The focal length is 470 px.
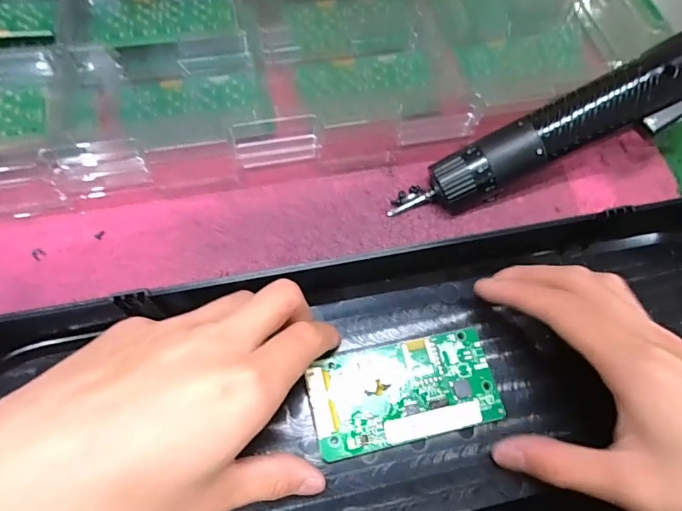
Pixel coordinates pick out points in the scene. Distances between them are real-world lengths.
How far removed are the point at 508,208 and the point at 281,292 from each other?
0.168 meters

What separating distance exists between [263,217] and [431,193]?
10.6cm

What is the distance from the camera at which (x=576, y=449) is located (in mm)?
206

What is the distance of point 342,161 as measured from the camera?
0.304m

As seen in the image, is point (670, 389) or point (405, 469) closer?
point (670, 389)

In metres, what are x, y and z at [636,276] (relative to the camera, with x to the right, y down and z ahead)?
(0.180, 0.013, 0.285)

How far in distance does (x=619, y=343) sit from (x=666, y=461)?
47 millimetres

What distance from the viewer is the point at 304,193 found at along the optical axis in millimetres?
294

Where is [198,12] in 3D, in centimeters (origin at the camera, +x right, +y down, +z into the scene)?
(-9.9, -16.9, 32.3)

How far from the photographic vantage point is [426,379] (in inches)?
9.54

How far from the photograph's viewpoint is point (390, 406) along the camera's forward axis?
23.5 cm

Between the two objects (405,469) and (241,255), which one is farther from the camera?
(241,255)

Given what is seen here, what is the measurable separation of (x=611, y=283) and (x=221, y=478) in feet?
0.658

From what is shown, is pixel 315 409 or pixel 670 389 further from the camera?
pixel 315 409

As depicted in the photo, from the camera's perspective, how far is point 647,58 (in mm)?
262

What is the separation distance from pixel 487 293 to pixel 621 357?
65 millimetres

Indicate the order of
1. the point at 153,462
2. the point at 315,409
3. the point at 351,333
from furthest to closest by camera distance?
the point at 351,333
the point at 315,409
the point at 153,462

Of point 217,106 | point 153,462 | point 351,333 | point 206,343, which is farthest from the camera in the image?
point 217,106

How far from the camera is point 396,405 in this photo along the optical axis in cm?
23.6

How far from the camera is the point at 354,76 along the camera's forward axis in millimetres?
323

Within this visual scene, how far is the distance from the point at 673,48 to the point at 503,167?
11.0 cm

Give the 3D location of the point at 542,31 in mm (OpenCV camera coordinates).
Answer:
(150, -167, 348)

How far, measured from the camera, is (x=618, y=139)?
0.325 m
